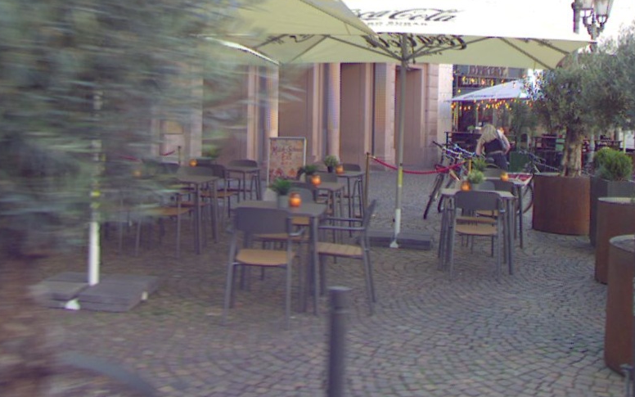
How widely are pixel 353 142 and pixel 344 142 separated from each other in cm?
34

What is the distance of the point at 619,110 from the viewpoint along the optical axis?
5254mm

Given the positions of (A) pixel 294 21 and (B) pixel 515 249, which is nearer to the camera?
(A) pixel 294 21

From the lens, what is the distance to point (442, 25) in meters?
7.94

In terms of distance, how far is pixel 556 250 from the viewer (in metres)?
9.52

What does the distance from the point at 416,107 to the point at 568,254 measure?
17.7 metres

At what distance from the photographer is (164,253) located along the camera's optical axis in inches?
337

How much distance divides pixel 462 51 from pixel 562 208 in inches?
96.4

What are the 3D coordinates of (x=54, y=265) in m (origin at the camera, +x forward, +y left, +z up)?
(7.67, 2.48, -0.61)

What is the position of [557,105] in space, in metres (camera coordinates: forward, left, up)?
(11.32, -3.33, 1.25)

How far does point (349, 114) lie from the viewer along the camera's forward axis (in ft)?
78.6

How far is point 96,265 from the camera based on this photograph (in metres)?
7.82

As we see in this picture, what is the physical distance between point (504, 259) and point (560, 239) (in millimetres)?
1835

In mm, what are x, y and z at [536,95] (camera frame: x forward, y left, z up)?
(11445, -3076, 1399)

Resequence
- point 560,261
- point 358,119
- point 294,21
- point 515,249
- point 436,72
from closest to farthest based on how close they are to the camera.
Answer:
point 294,21 < point 560,261 < point 515,249 < point 358,119 < point 436,72

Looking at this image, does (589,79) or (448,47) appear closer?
(589,79)

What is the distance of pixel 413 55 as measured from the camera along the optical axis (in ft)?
32.0

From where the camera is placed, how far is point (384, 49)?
32.2ft

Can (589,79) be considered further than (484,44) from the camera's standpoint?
No

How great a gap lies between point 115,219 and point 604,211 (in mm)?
5973

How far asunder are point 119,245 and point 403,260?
121 inches

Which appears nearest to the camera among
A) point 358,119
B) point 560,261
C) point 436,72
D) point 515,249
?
point 560,261

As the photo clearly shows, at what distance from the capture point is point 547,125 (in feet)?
36.9
